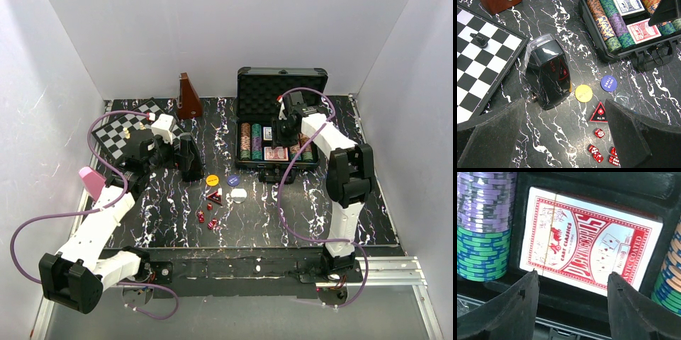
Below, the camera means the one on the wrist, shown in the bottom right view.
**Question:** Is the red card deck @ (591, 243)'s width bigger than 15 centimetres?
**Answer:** no

